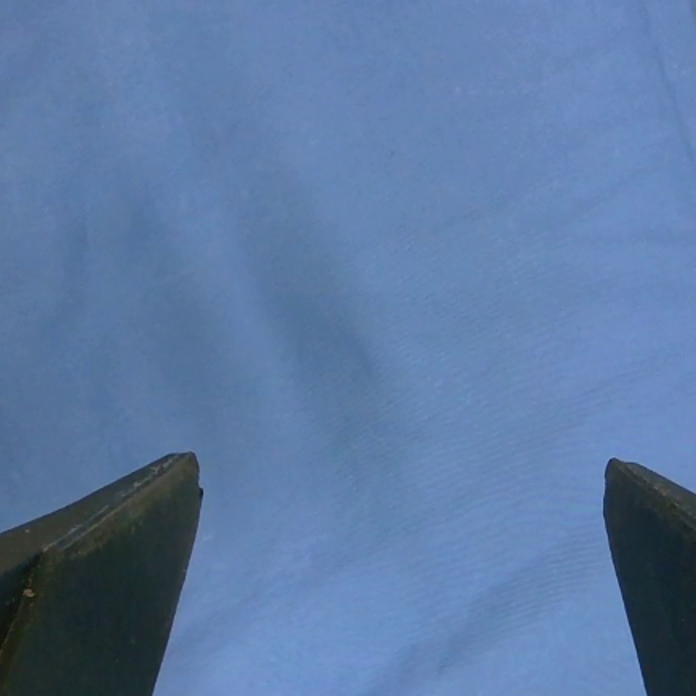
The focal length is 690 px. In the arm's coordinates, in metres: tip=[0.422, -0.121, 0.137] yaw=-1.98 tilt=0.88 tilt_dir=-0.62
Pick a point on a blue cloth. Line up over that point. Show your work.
Blue cloth: at (404, 252)
Going straight down, the gripper lands at: (330, 431)
Offset right in the image ~ 0.027 m
Offset up in the image ~ 0.067 m
Image right, in the arm's axes = (cos(yaw), sin(yaw)) = (cos(-1.98), sin(-1.98)) = (-0.398, -0.917)
Image up, in the arm's axes = (-sin(yaw), cos(yaw)) = (0.917, -0.398)
Move = offset right * image right + offset up * image up = 0.027 * (-0.398, -0.917) + 0.067 * (0.917, -0.398) = (0.051, -0.051) m
New position = tip + move = (0.422, -0.121) + (0.051, -0.051) = (0.473, -0.172) m
Length of the move = sqrt(0.051**2 + (-0.051)**2) = 0.072 m
Lined up to begin with (within 0.02 m)? 0.072 >= 0.02, so no
